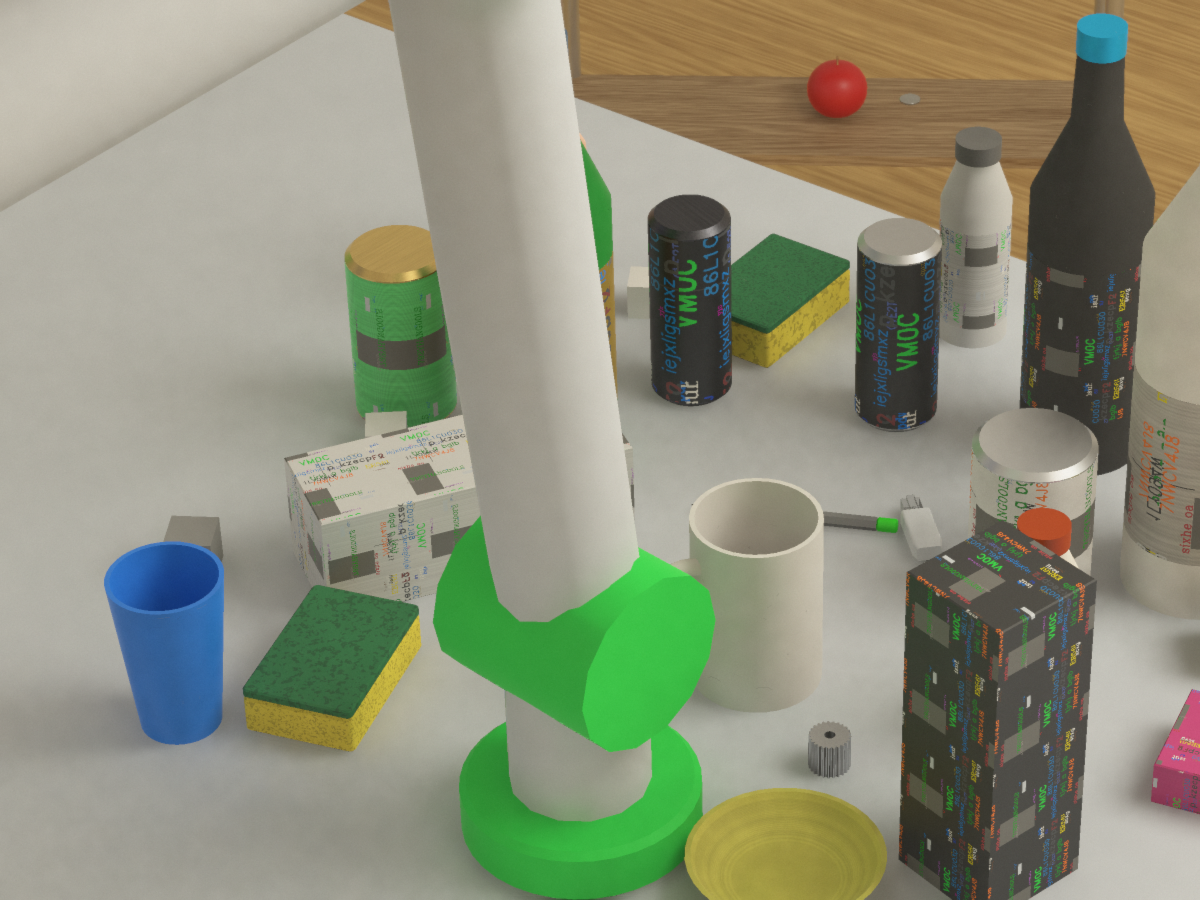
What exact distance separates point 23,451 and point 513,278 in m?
0.683

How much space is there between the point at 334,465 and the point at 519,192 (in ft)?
1.668

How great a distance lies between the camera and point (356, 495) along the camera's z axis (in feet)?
7.003

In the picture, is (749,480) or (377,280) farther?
(377,280)

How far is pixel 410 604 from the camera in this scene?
2114 mm

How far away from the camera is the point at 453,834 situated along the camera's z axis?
199.3 centimetres

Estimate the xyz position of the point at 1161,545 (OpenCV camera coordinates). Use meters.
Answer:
(0.332, 0.056, 2.111)

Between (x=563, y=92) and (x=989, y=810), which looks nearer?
(x=563, y=92)

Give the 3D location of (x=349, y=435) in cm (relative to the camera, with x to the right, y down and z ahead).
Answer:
(-16.2, -0.9, 231.3)

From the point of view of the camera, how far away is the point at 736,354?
237.0 centimetres

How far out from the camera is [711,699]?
81.94 inches

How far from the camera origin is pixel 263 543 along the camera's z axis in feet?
7.283

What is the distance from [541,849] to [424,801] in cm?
11.2

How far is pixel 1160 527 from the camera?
2104mm

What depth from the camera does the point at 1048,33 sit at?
4.615 metres

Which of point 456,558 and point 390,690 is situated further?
point 390,690

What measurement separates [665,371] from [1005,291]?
0.237 m
